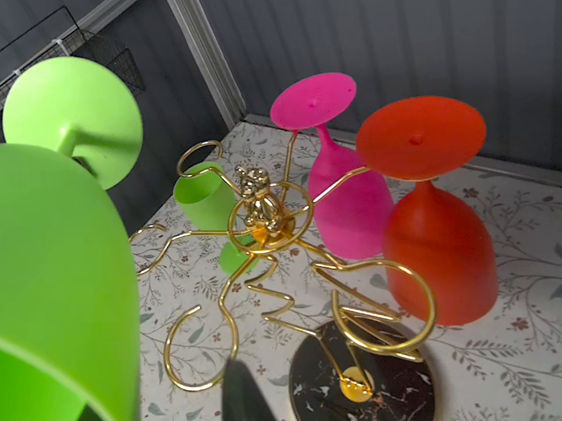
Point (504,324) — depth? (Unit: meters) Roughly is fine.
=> 0.53 m.
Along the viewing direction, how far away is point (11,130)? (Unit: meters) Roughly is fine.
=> 0.18 m.
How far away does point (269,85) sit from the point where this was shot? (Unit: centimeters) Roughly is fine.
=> 88 cm.
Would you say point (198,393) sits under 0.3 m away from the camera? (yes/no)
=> No.
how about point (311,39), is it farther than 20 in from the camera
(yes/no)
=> Yes.
